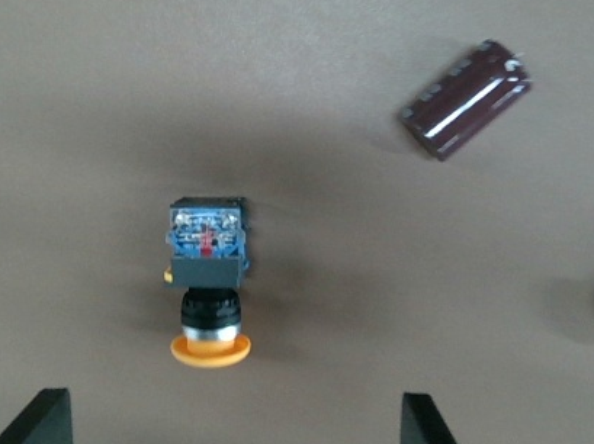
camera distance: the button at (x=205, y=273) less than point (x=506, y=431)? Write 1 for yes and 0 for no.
1

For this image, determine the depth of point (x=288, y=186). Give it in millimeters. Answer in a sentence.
From the viewpoint of this photo, point (x=288, y=186) is 283 mm away.

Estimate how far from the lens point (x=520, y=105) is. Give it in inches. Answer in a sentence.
Along the camera's viewing axis, point (x=520, y=105) is 10.6 in out.

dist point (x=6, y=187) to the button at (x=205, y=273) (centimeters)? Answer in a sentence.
The distance separating point (x=6, y=187) and the button at (x=205, y=273) is roughly 11.8 cm.

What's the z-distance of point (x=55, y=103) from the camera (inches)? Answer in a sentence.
The z-distance from the camera to point (x=55, y=103) is 10.8 in.

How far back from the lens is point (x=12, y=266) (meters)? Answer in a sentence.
The distance from the camera to point (x=12, y=266) is 0.296 m.

